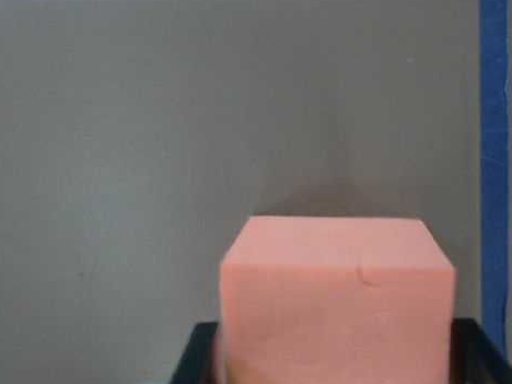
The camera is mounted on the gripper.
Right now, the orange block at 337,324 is 35 millimetres from the gripper tips.
